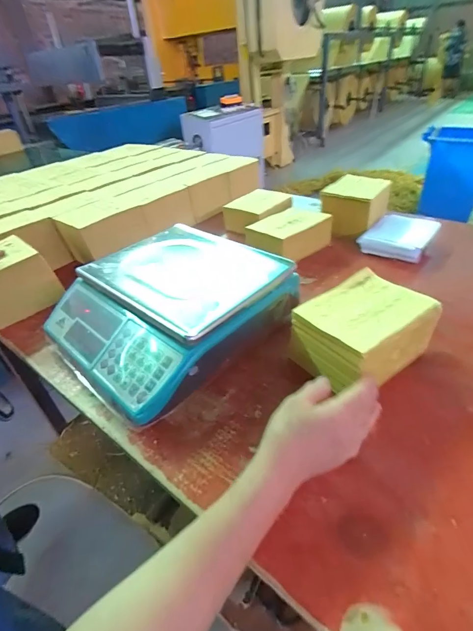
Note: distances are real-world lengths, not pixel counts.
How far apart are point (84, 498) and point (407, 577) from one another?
1.208m

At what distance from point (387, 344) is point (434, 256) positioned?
0.447m

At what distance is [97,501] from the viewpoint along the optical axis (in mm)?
1170

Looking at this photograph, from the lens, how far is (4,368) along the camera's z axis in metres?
1.340

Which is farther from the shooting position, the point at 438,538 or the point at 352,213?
the point at 352,213

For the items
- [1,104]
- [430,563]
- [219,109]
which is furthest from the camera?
[219,109]

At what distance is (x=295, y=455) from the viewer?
302mm

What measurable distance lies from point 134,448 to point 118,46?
267.9 centimetres

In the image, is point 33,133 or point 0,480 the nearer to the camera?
point 0,480

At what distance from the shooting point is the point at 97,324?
493mm

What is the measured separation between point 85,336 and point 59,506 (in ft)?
3.227

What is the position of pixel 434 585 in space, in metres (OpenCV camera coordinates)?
(0.165, 0.224, 0.273)

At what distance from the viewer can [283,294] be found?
1.681 feet

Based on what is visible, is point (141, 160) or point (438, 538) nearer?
point (438, 538)

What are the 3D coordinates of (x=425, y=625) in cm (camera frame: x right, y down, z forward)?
(14.7, 24.0, 25.4)

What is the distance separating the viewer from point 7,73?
5.330ft

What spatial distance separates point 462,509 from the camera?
0.314 meters

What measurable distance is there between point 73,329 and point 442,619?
0.526 m

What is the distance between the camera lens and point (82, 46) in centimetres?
215.2

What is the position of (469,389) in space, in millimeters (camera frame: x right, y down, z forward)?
(302, 96, 425)

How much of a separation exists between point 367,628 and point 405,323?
298 mm

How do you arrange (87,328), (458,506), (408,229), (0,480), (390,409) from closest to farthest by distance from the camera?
(458,506) → (390,409) → (87,328) → (408,229) → (0,480)

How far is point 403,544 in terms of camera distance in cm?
29.6
